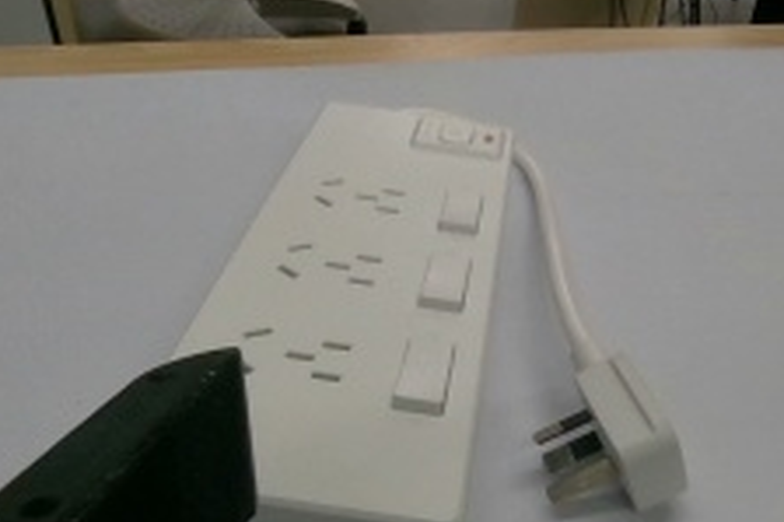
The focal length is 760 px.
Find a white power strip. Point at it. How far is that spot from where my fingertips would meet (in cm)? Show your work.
Where the fingertips would meet: pixel (558, 387), depth ~ 11.4 cm
White power strip: pixel (351, 296), depth ~ 23.7 cm
Forward = object depth - fingertip depth = 23.7 - 11.4 = 12.3 cm
Right of the fingertips ~ -5.4 cm
Down from the fingertips ~ -2.0 cm
Distance = sqrt(forward**2 + right**2 + down**2) = sqrt(12.3**2 + (-5.4)**2 + (-2.0)**2) = 13.6 cm
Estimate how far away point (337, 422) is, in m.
0.198
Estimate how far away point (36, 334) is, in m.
0.244
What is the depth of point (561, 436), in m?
0.228
